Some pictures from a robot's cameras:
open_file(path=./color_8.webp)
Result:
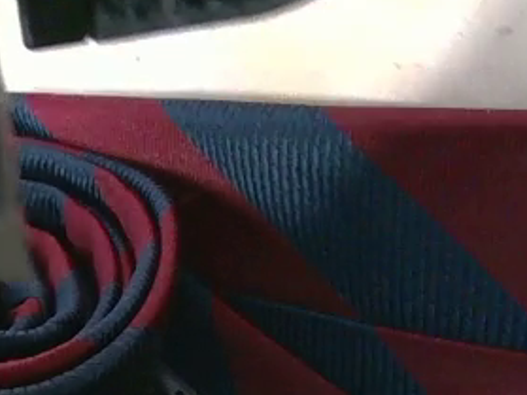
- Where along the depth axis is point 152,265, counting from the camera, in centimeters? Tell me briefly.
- Somewhere near 10.7 centimetres.
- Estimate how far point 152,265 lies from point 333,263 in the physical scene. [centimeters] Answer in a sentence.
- That's roughly 3.1 centimetres.
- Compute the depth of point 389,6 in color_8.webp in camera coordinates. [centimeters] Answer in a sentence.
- It's about 11.9 centimetres away.
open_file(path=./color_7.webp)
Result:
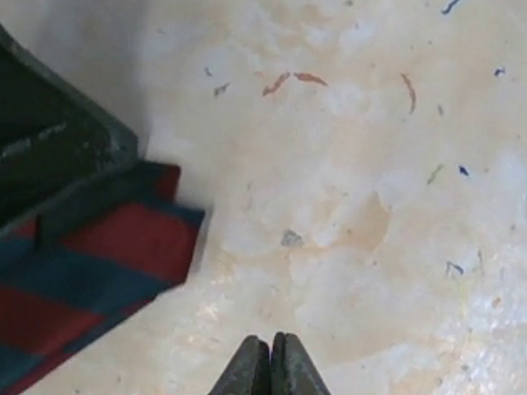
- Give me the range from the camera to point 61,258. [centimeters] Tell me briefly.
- 26.3 centimetres.
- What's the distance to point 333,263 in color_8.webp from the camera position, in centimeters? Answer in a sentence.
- Point 333,263 in color_8.webp sits about 12.7 centimetres away.
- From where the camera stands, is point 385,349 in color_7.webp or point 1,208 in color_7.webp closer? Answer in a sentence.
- That's point 1,208 in color_7.webp.
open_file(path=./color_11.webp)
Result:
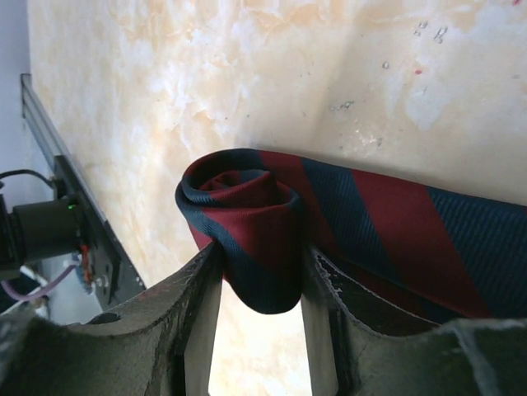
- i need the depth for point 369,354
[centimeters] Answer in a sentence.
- Point 369,354 sits about 4.9 centimetres away.
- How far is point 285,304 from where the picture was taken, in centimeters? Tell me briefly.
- Roughly 14.2 centimetres.
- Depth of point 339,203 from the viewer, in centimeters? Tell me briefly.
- Estimated at 13.7 centimetres.
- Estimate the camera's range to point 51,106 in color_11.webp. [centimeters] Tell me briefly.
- 46.5 centimetres, roughly.
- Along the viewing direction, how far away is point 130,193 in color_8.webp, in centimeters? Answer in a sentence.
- The depth is 11.8 centimetres.
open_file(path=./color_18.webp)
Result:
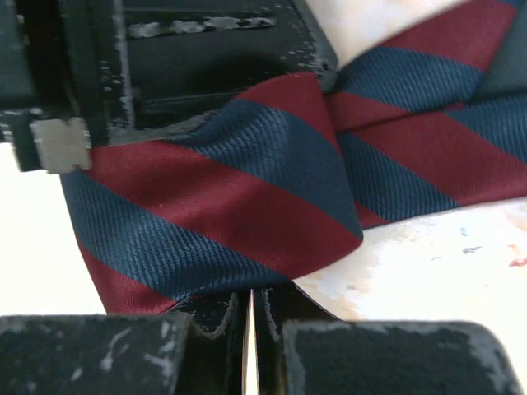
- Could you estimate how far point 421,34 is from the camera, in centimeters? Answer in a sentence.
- It's roughly 12.2 centimetres from the lens.
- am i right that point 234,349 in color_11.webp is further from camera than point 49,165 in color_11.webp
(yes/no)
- No
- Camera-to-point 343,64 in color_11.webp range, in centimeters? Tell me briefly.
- 13.2 centimetres, roughly.
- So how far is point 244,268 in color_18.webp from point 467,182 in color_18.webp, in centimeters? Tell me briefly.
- About 8.4 centimetres, straight-line.
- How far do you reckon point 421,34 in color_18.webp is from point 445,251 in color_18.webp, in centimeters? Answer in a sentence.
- I get 7.9 centimetres.
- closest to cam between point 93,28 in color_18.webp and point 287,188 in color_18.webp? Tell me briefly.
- point 93,28 in color_18.webp
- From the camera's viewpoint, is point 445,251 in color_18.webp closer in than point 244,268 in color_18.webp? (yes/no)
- No
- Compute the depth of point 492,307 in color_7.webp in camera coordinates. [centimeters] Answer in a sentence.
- The depth is 25.0 centimetres.
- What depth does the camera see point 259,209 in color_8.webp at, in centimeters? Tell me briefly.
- Maybe 12.9 centimetres.
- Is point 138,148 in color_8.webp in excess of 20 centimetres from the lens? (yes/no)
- No
